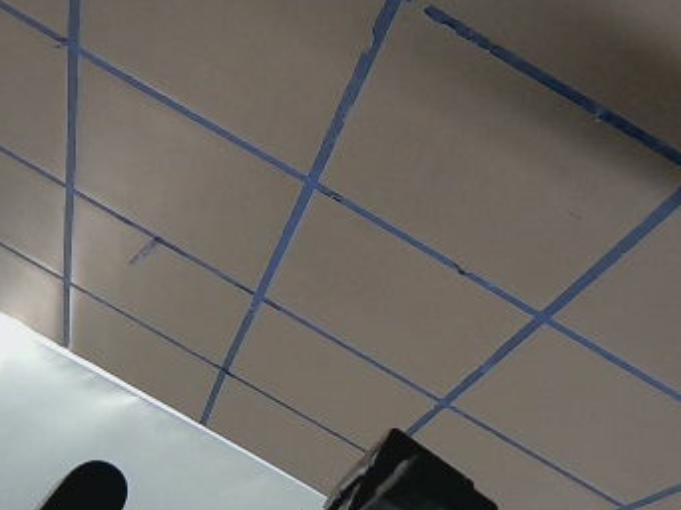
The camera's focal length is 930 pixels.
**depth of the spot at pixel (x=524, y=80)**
around 629 mm

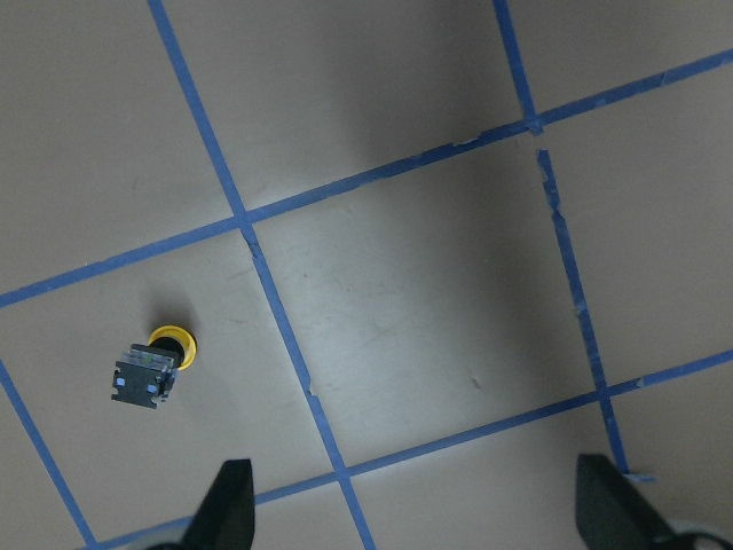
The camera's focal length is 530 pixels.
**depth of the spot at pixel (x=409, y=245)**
around 431 mm

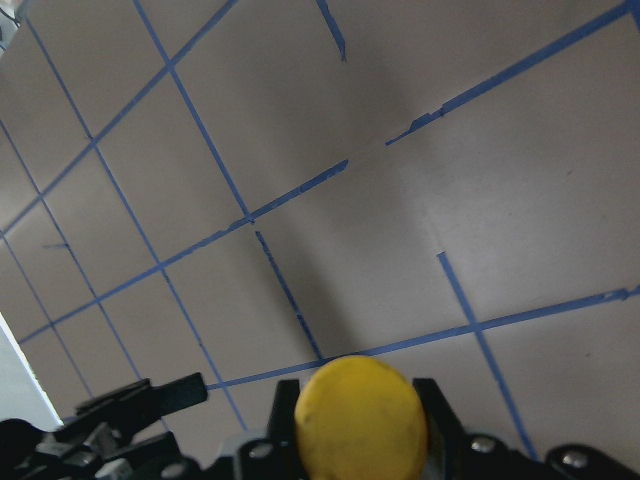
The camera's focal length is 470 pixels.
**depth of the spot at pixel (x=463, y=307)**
around 545 mm

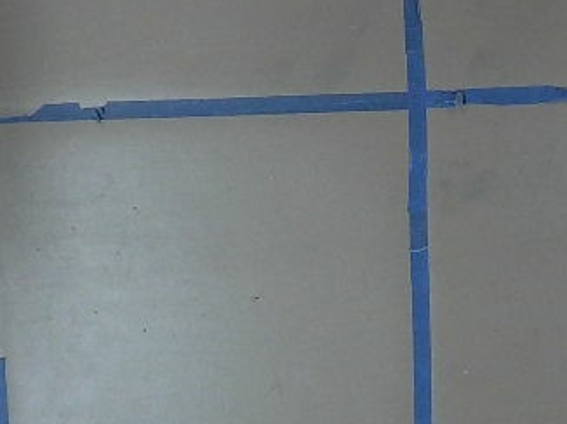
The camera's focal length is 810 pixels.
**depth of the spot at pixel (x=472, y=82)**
around 443 mm

